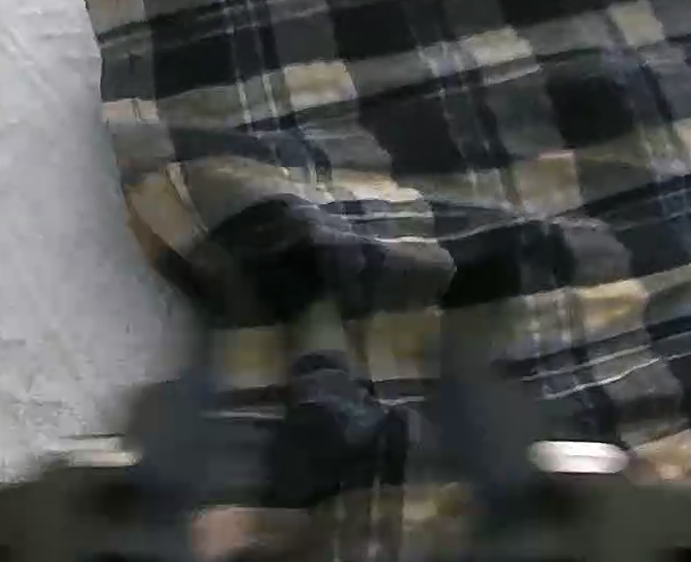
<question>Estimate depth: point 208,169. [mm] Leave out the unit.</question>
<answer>131</answer>
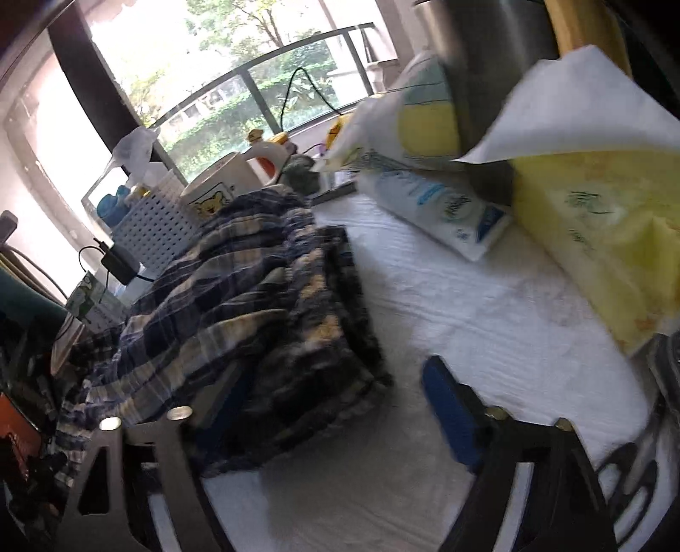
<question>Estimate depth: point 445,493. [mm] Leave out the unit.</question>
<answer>78</answer>
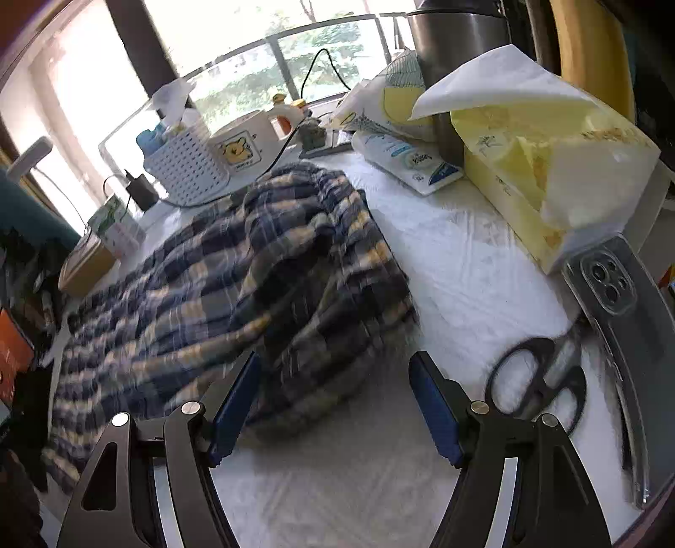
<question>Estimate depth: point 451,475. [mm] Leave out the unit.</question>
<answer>83</answer>
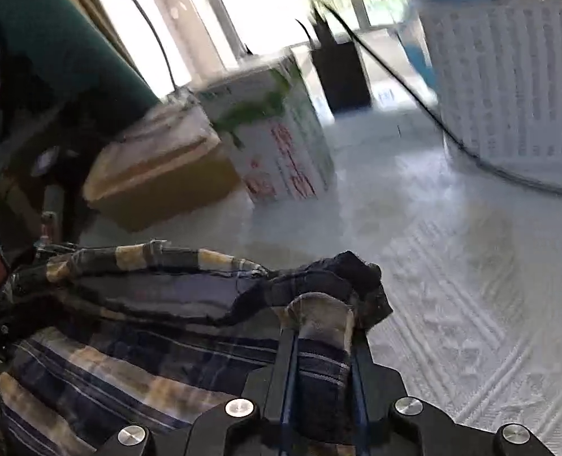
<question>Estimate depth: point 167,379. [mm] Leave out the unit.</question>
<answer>133</answer>
